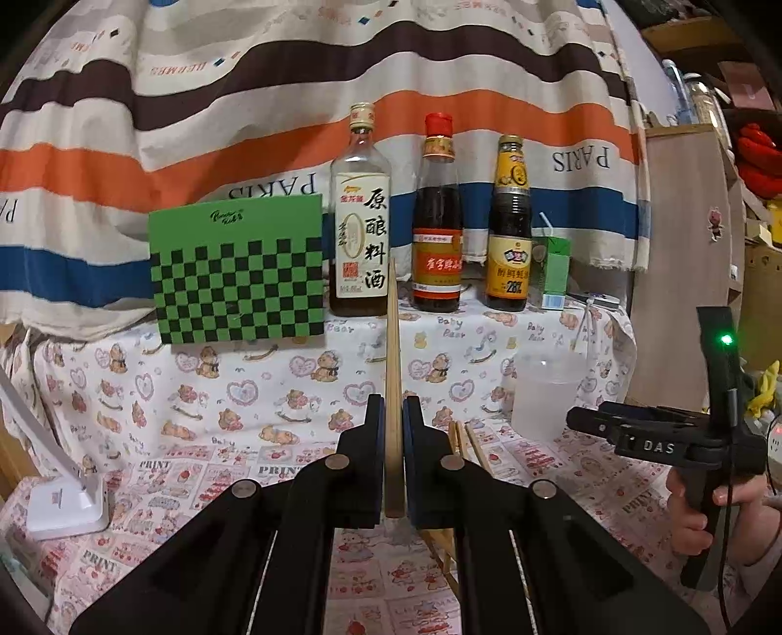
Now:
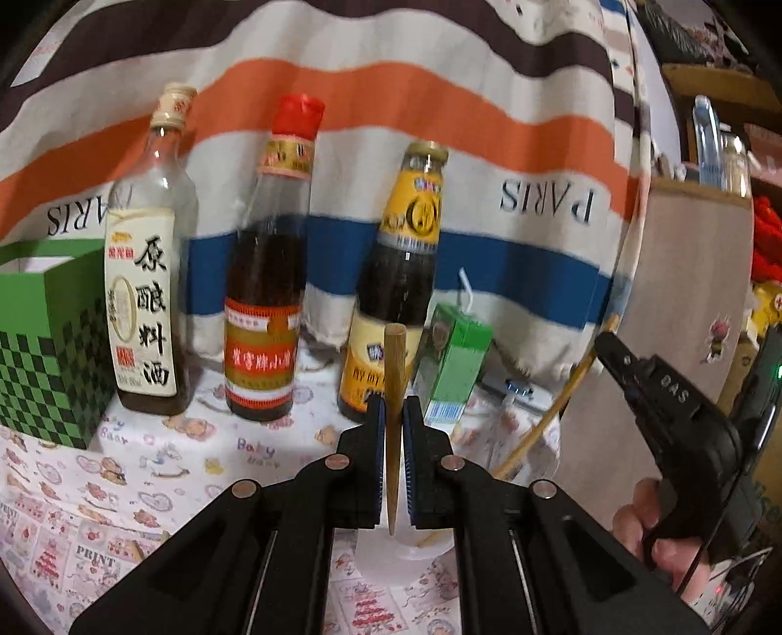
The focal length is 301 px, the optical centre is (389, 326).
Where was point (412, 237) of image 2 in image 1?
[517, 187]
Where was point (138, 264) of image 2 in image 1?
[367, 205]
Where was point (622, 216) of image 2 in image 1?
[632, 161]
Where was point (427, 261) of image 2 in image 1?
[527, 199]
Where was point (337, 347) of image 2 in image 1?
[481, 262]
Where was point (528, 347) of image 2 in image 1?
[594, 248]
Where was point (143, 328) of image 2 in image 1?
[369, 247]
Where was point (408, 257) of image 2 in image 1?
[517, 198]
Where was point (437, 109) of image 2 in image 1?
[508, 115]
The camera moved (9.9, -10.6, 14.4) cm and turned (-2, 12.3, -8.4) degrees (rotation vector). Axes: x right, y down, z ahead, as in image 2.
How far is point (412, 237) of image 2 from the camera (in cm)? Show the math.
Match in image 1: (517, 187)
Lens distortion: too large to triangulate
Estimated depth ≈ 21.2 cm
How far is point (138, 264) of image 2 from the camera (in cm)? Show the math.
Match in image 1: (367, 205)
Lens distortion: too large to triangulate
Estimated depth ≈ 14.4 cm
